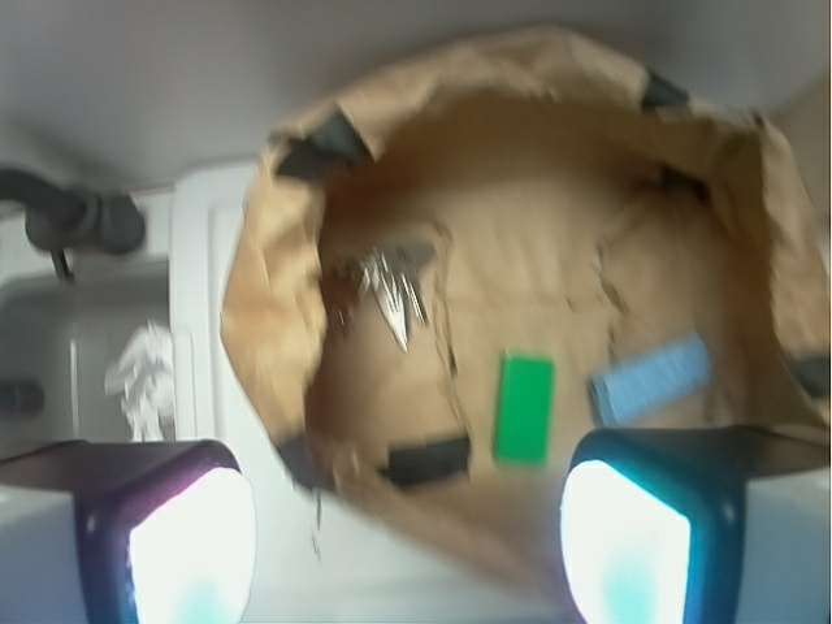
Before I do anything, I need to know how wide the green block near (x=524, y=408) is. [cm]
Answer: 3.1
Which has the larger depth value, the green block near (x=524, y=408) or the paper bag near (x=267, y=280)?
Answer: green block
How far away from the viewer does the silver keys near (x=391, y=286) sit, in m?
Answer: 0.262
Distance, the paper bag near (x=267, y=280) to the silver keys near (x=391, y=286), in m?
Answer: 0.113
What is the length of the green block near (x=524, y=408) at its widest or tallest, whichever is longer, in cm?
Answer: 6.2
